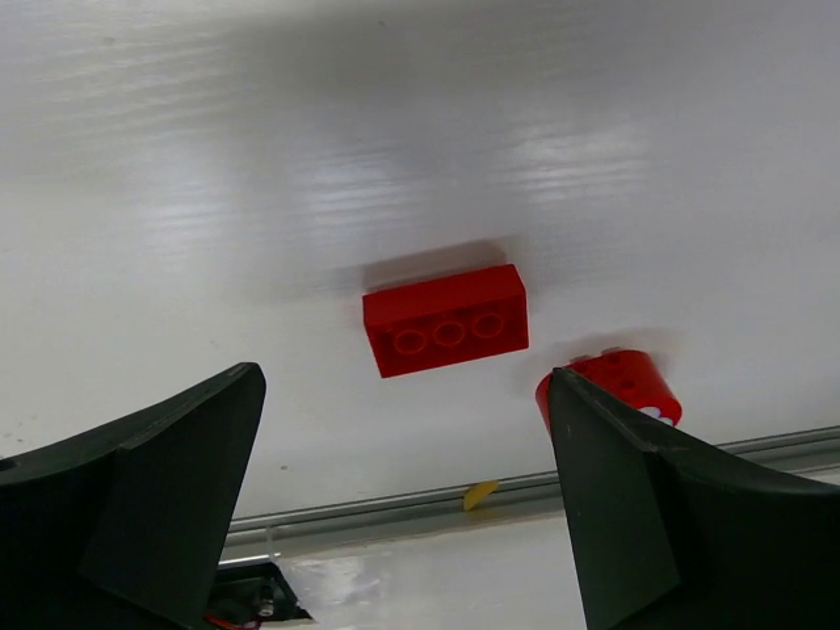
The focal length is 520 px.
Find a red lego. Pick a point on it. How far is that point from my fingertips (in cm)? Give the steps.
Where the fingertips would meet: pixel (399, 377), depth ≈ 14.9 cm
Red lego: pixel (467, 315), depth ≈ 20.5 cm
Forward = object depth − fingertip depth = 20.5 − 14.9 = 5.6 cm
Right of the fingertips ≈ 2.5 cm
Down from the fingertips ≈ -1.8 cm
Distance = √(forward² + right² + down²) = √(5.6² + 2.5² + (-1.8)²) = 6.4 cm
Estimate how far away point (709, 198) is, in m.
0.206
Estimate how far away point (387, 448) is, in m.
0.288
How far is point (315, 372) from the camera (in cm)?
24.4
